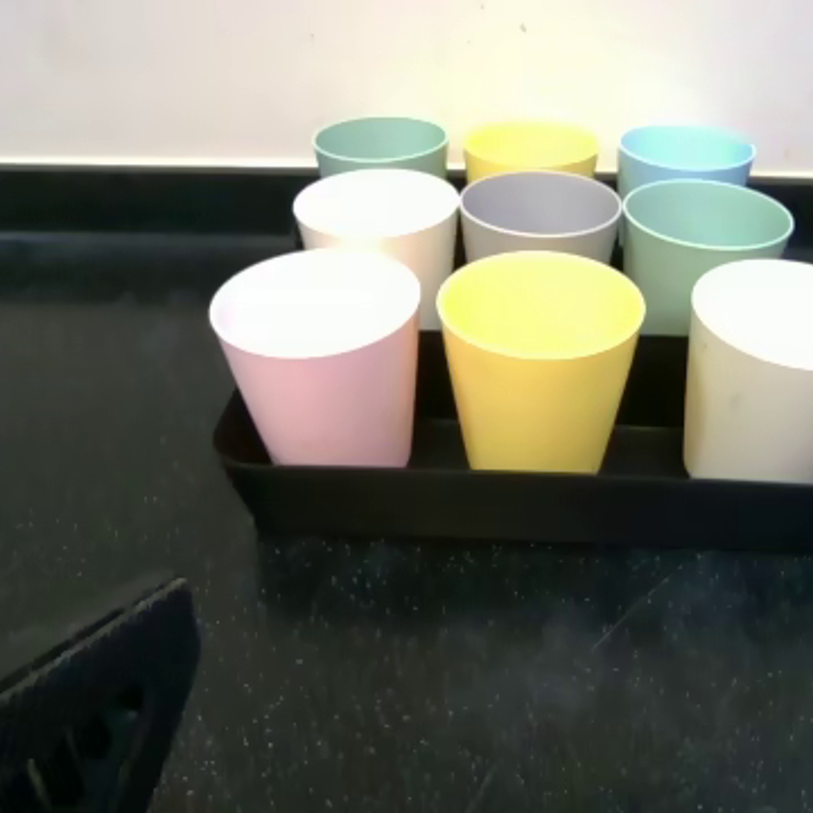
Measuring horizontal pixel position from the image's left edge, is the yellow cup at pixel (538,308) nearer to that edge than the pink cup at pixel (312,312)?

No.

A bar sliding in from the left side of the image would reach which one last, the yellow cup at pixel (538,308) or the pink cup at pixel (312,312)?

The yellow cup.

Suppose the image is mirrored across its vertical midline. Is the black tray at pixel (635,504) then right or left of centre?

Left.

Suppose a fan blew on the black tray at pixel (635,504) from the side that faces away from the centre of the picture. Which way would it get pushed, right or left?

Left.

